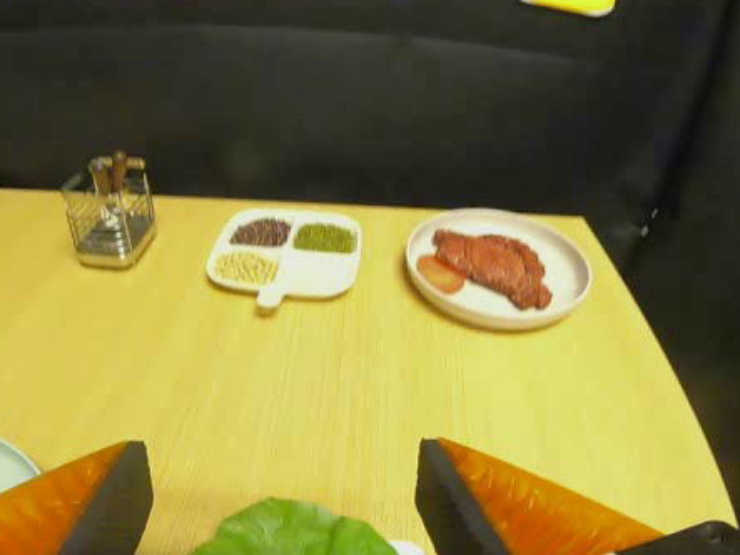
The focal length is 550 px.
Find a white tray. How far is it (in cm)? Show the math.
Position in the image: (313, 276)
Opposite edges: (210, 252), (358, 267)
Apparent span = sqrt((358 - 210)**2 + (267 - 252)**2) = 149 px
True span ~ 16.1 cm
Depth = focal length * true span / apparent span = 550 * 16.1 / 149 = 59.4 cm
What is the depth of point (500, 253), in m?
0.55
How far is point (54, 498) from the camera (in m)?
0.10
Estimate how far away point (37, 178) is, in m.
0.81
